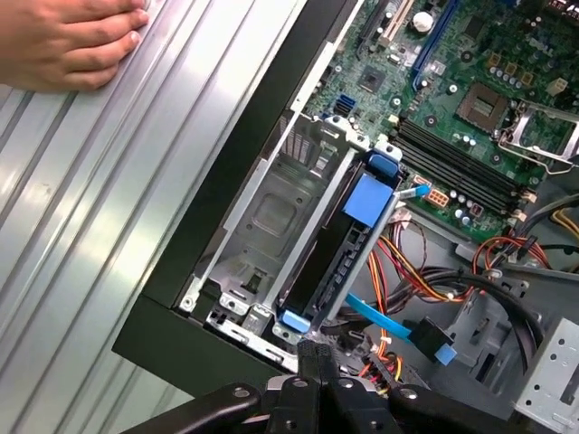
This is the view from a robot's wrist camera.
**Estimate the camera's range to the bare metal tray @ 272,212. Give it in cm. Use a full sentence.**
The bare metal tray @ 272,212 appears at a camera distance of 37.0 centimeters.

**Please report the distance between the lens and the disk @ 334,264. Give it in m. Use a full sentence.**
The distance from the camera to the disk @ 334,264 is 0.217 meters.

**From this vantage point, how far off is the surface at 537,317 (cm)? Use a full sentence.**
Seen from the camera, the surface at 537,317 lies at a depth of 27.1 centimeters.

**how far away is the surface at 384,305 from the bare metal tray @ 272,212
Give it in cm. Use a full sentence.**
Going straight from the bare metal tray @ 272,212 to the surface at 384,305 covers 14.5 centimeters.

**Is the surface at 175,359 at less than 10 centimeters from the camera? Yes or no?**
No.

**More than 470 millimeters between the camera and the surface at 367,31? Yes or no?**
No.

